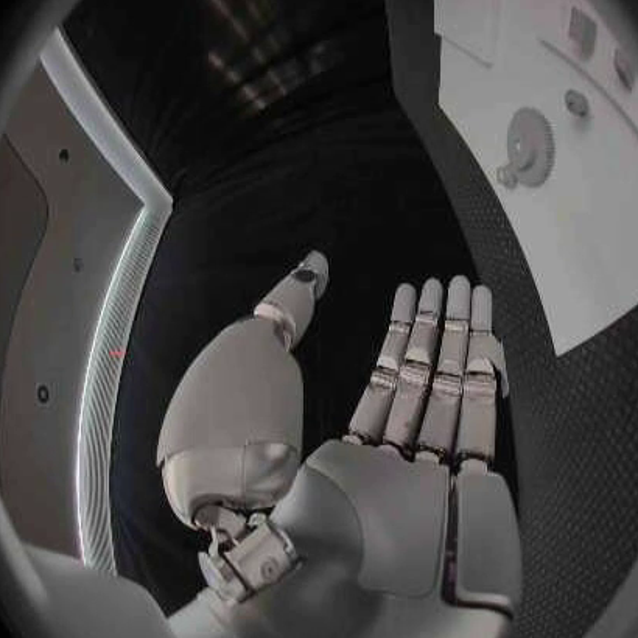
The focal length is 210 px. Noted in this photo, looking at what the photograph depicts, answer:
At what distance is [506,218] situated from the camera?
17.8 cm

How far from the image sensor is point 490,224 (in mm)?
213

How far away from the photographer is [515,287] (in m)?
0.180

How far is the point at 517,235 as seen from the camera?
16.0 cm

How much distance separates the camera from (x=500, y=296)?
0.216 metres

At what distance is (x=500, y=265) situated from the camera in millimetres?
207

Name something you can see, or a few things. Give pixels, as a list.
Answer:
- gear (531, 142)

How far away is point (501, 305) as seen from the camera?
21.5 cm
